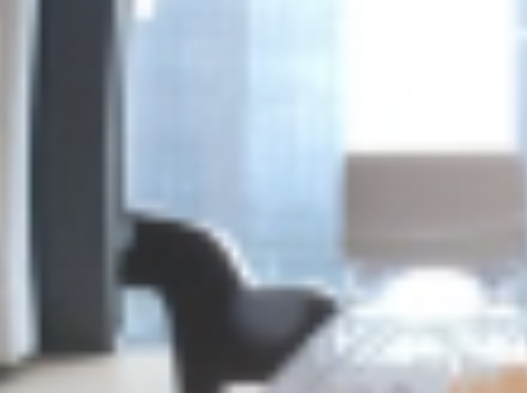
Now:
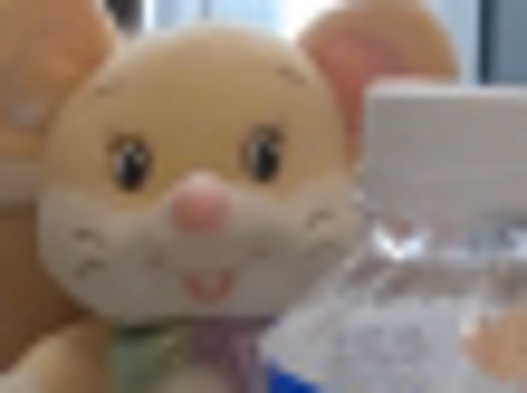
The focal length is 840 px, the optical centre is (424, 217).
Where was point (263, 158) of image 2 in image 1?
out of view
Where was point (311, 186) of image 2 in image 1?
out of view
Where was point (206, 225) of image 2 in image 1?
out of view
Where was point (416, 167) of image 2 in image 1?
moved
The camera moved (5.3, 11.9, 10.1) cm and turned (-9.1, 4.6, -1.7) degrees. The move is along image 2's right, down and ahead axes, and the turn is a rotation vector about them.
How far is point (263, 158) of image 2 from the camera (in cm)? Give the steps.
In image 1: out of view, so can't triangulate
Estimated depth ≈ 27.7 cm
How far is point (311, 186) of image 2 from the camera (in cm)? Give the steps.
In image 1: out of view, so can't triangulate
Estimated depth ≈ 28.2 cm
